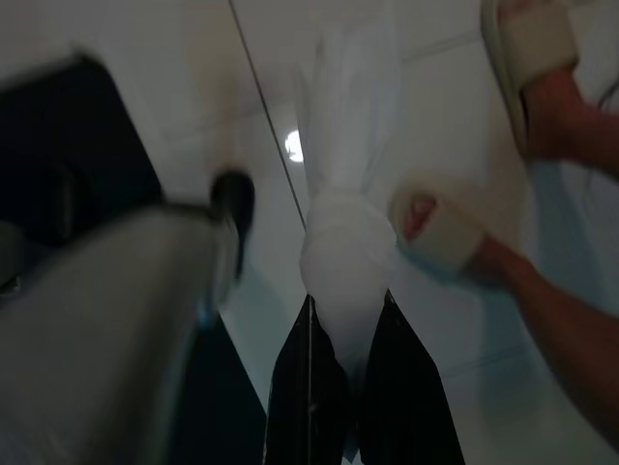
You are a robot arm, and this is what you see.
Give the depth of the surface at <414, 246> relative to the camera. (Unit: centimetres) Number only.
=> 64.3
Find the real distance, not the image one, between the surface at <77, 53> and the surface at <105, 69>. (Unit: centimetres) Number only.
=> 4.6
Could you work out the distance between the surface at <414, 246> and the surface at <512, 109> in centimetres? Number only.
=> 27.2
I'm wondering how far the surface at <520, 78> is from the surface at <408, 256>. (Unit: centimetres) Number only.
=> 32.2
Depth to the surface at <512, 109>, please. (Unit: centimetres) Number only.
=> 63.4
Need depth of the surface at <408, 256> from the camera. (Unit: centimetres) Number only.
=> 67.0
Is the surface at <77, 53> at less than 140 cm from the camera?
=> yes
